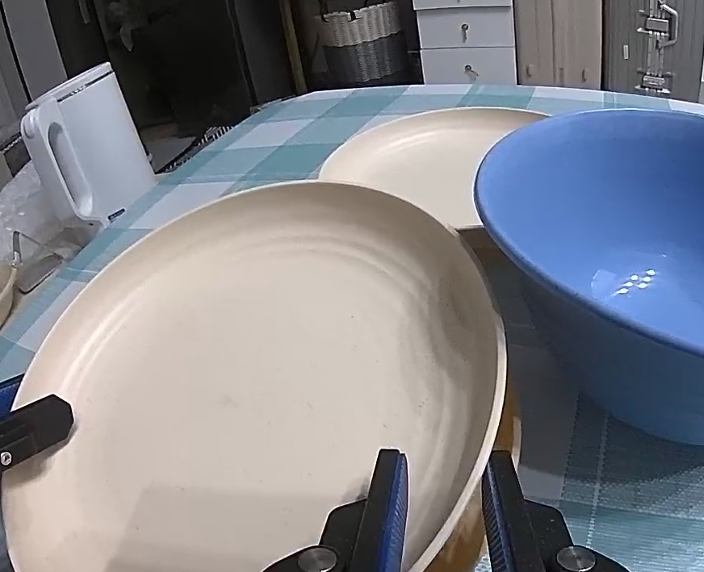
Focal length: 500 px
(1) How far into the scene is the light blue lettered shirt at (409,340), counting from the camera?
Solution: Light blue lettered shirt not found.
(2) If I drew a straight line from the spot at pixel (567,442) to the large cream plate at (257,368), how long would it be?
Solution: 13.4 centimetres.
